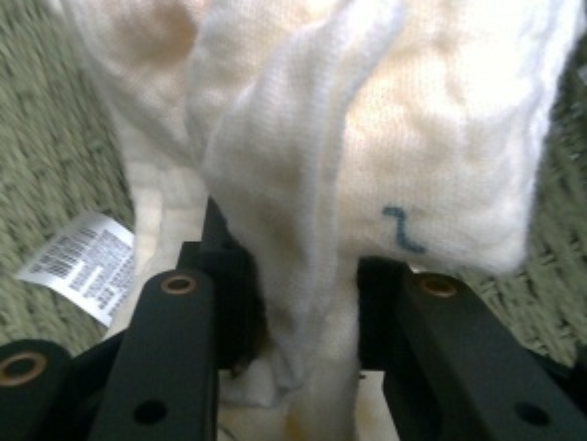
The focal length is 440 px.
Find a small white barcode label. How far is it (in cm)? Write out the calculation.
Position in the image: (80, 264)
Edges: (64, 297), (106, 215)
Span in pixels = √((106 - 64)² + (297 - 215)²) = 92 px
True span ≈ 3.0 cm
Depth = focal length · true span / span in pixels = 440 · 3.0 / 92 = 14.3 cm
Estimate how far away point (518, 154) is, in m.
0.076
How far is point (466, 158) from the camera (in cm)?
7.1
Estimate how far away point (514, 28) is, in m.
0.072
